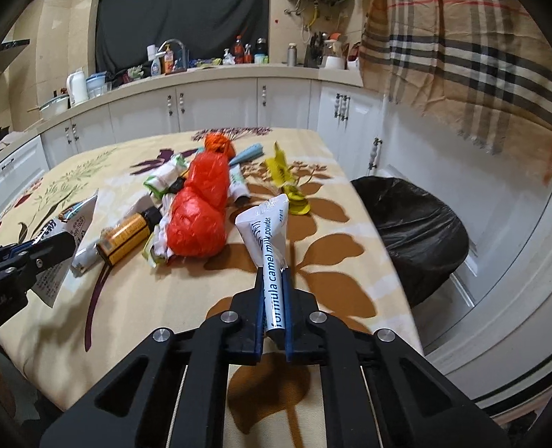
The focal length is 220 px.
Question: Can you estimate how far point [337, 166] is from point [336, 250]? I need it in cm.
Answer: 16.3

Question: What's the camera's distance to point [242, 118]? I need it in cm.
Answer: 108.3

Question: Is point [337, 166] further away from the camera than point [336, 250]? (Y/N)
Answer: Y.

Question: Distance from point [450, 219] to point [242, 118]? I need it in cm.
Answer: 107.7

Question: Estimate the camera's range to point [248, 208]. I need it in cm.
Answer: 21.5

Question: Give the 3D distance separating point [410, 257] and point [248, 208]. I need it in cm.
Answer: 35.6

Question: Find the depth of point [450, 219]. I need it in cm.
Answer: 34.5

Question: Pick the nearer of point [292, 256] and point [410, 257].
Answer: point [292, 256]

